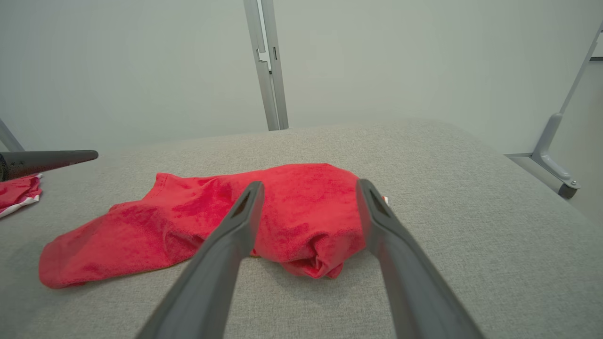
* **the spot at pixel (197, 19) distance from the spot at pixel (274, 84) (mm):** 277
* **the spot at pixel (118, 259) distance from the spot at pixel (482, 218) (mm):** 406
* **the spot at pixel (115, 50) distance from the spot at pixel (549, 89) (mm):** 1437
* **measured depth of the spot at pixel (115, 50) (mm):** 675
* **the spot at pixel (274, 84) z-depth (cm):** 75.1
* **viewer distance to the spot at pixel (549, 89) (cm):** 76.2
